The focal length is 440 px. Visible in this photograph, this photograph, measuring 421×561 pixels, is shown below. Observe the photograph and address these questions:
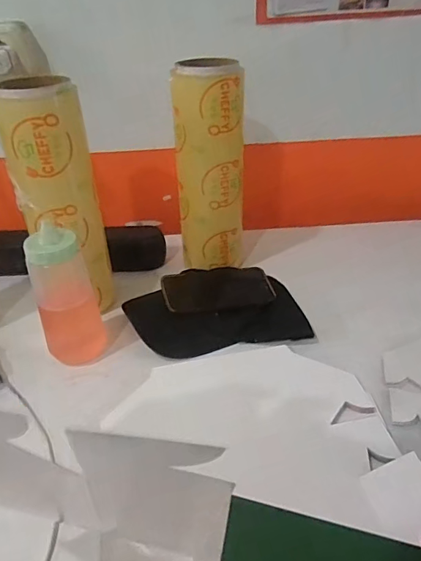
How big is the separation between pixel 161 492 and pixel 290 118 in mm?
670

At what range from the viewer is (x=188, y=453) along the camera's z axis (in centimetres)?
42.5

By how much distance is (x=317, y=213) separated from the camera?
0.959m

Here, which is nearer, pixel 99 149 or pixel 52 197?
pixel 52 197

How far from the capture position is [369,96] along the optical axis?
79.6 cm

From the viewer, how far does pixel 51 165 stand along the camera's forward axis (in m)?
0.509

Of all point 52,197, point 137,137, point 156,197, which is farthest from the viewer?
point 156,197

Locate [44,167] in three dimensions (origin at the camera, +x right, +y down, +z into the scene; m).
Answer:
(-0.192, -0.131, 0.507)

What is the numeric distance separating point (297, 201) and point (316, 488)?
664 mm

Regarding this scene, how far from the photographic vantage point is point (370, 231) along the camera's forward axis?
2.620ft

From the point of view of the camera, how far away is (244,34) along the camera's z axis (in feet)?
2.366

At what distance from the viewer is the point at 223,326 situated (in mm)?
588

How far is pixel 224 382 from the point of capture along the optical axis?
0.505 meters

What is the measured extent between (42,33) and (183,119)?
286 millimetres

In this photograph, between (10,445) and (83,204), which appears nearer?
(10,445)

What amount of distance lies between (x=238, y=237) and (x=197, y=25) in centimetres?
34.0

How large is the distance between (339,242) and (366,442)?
1.340 ft

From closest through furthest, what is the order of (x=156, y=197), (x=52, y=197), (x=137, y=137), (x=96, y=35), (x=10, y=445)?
(x=10, y=445) < (x=52, y=197) < (x=96, y=35) < (x=137, y=137) < (x=156, y=197)

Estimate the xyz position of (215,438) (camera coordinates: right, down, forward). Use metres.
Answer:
(0.005, 0.159, 0.440)

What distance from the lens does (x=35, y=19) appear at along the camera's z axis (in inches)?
26.11

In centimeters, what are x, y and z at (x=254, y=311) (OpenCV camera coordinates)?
(6.0, 4.3, 59.4)

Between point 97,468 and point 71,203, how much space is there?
314 mm

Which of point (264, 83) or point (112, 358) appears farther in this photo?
point (264, 83)
